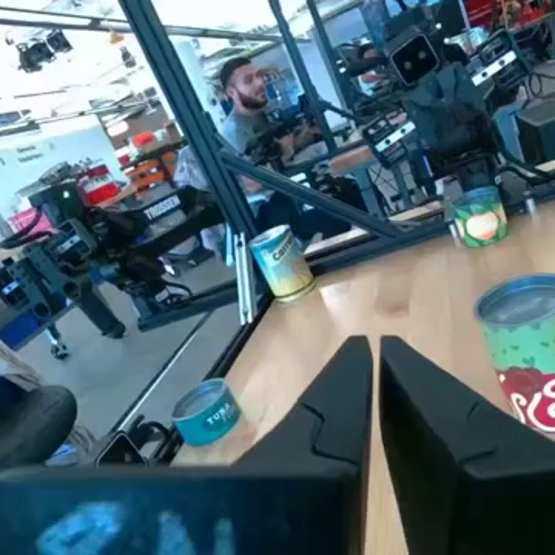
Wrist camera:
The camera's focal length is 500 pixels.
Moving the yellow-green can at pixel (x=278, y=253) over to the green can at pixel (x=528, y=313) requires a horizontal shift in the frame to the right.
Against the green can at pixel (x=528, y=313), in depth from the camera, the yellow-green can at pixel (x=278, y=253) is farther.
